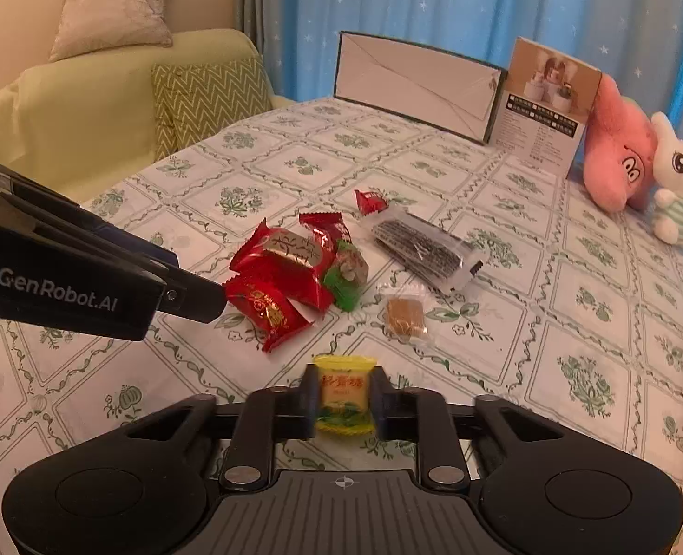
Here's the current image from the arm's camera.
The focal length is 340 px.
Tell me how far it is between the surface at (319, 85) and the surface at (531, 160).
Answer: About 93.3 cm, straight-line.
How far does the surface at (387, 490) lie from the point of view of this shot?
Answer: Maybe 5.2 cm.
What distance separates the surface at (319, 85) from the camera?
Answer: Somewhere near 113.2 cm.
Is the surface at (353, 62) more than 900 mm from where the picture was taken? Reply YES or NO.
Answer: NO
